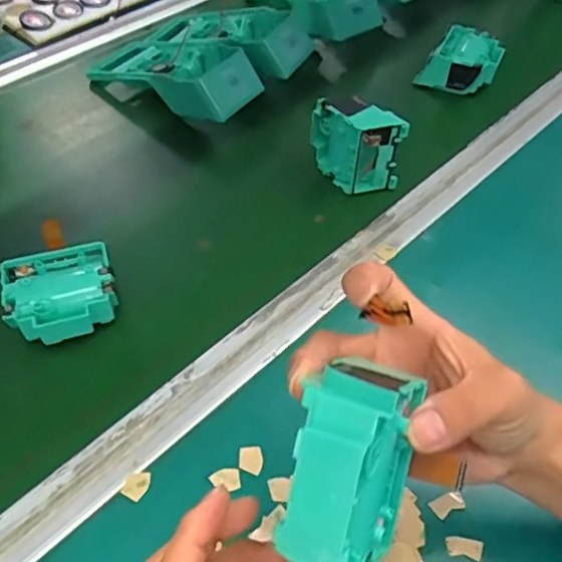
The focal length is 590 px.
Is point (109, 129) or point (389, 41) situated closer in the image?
point (109, 129)

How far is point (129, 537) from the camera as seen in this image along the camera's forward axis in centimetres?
34.0

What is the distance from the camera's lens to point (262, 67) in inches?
24.53

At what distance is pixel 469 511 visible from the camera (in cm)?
35.5

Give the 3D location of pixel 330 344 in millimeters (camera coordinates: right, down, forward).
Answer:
(23, 29, 268)

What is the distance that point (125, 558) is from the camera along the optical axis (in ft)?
1.092

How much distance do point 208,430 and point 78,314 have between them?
0.119m

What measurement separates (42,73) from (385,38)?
407mm

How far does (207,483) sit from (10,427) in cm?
14.2

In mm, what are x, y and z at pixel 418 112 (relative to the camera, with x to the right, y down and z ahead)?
(159, -194, 681)

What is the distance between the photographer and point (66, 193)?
0.547 meters

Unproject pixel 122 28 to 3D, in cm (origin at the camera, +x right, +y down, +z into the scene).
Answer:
(-18.8, -30.0, 70.3)

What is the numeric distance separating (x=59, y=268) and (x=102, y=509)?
17.3 cm

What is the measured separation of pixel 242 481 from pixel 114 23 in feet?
1.893

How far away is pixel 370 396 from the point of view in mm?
204

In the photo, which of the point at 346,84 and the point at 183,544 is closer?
the point at 183,544

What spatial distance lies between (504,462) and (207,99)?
0.421 m

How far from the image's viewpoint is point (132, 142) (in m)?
0.595

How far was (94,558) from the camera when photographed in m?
0.331

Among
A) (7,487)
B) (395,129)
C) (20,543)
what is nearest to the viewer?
(20,543)

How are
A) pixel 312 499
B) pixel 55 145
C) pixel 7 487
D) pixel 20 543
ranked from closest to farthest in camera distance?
pixel 312 499 < pixel 20 543 < pixel 7 487 < pixel 55 145

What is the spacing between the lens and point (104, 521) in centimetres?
34.4
